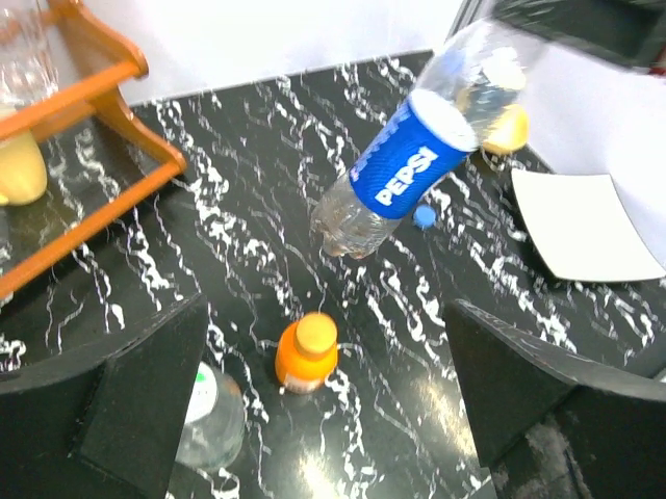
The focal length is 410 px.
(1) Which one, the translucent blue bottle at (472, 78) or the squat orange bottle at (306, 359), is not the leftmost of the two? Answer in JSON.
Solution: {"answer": "the translucent blue bottle"}
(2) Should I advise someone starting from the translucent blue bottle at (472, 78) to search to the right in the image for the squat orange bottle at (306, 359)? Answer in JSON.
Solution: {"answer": "no"}
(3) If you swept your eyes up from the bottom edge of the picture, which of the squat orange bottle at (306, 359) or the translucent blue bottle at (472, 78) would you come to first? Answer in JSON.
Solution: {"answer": "the squat orange bottle"}
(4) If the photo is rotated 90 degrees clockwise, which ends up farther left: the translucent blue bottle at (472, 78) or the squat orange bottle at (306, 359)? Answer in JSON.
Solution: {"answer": "the squat orange bottle"}
